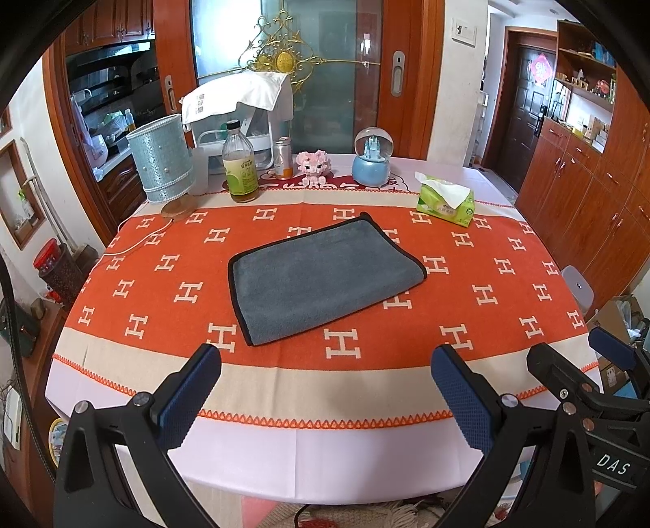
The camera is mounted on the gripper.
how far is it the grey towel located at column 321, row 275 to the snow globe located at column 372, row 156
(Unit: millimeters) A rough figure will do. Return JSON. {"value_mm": 367}
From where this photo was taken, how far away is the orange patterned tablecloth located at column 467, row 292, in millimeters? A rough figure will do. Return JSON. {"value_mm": 385}
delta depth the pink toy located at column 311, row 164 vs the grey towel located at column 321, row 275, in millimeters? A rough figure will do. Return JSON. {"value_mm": 187}
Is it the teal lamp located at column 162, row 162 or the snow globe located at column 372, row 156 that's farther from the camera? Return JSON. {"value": "snow globe"}
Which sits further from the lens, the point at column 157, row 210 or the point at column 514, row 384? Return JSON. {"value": "point at column 157, row 210"}
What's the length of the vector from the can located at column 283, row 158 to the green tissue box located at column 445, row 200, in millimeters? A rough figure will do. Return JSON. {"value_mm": 414}
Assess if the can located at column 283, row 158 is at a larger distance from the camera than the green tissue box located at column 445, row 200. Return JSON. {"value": true}
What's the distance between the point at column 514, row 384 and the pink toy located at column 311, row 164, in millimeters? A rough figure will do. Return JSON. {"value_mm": 629}
